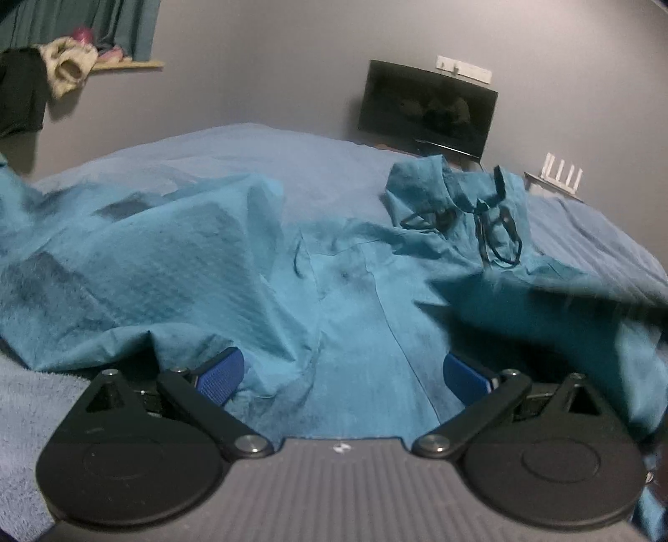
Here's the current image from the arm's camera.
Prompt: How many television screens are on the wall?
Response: Just one

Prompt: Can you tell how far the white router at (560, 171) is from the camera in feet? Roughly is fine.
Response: The white router at (560, 171) sits about 6 feet away.

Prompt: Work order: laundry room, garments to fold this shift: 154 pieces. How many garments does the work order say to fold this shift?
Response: The work order says to fold 154 pieces.

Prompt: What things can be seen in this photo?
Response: A blue-teal garment on a bed, a wall-mounted screen, a white device with antennas, a curtain, some hanging cloth and a black and grey gripper.

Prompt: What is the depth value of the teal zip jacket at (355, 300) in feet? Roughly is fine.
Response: Depth: 1 foot.

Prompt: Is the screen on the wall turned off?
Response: Yes, the screen is dark and looks turned off.

